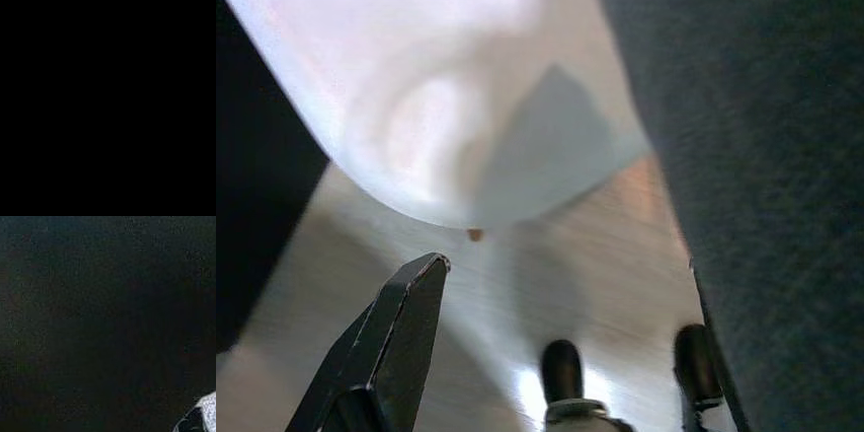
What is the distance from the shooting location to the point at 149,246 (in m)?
0.557

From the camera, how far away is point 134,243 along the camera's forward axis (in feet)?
1.835

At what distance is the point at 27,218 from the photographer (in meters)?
0.574

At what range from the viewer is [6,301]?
23.69 inches

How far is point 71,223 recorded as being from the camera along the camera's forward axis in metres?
0.566

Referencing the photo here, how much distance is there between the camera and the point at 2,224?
1.899 ft
